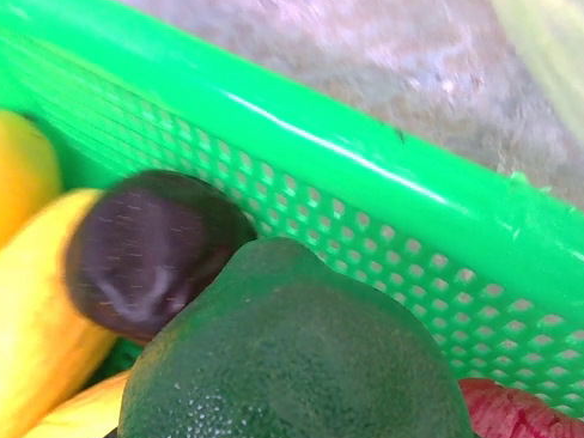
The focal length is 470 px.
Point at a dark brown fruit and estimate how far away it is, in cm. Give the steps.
Pixel: (151, 250)
Endpoints: (80, 312), (210, 185)
Size in the image = √((210 − 80)² + (312 − 185)²) = 182 px
True size ≈ 5.6 cm
Depth = focal length × true size ÷ size in the image = 470 × 5.6 ÷ 182 = 14.5 cm
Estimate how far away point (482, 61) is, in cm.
21.5
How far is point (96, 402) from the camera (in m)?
0.156
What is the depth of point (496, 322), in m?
0.125
